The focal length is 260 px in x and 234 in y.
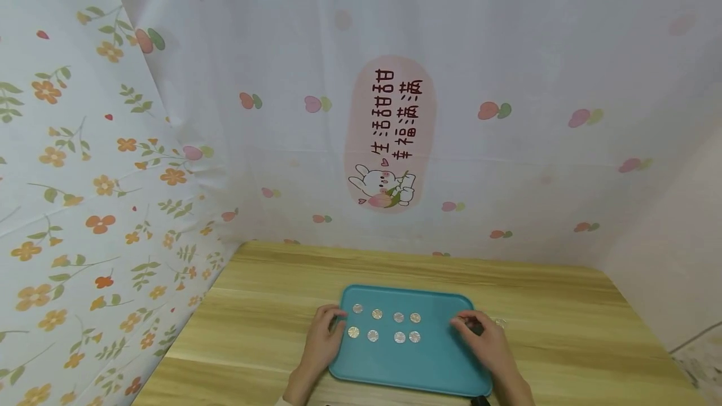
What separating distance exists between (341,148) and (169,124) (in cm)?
29.8

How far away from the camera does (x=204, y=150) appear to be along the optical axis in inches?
19.20

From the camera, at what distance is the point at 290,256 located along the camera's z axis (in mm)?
744

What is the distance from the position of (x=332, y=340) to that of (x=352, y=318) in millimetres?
87

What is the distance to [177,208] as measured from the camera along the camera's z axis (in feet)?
1.773

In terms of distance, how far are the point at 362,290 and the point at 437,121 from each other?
44.8 cm

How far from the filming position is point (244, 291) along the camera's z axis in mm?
649

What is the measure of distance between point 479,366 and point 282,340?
39.8cm

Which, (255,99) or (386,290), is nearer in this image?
(255,99)

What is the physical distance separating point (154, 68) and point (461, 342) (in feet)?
2.487

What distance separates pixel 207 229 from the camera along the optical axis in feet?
2.036

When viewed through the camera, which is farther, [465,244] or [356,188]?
[465,244]

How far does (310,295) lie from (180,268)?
0.287 meters

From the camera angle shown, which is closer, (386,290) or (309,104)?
(309,104)

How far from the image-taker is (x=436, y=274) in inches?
27.00

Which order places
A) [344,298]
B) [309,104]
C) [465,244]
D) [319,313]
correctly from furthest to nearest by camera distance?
[465,244] > [344,298] > [319,313] > [309,104]

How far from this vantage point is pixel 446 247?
717 millimetres

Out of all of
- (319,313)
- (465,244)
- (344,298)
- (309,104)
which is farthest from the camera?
(465,244)

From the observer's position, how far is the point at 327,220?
0.688 m

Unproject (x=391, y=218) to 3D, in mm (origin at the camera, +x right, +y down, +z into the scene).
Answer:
(85, 41, 657)

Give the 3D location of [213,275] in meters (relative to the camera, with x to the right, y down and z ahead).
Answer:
(-0.368, 0.203, 0.678)

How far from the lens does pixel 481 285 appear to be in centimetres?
65.6

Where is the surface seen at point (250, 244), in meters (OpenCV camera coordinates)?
(-0.316, 0.134, 0.782)
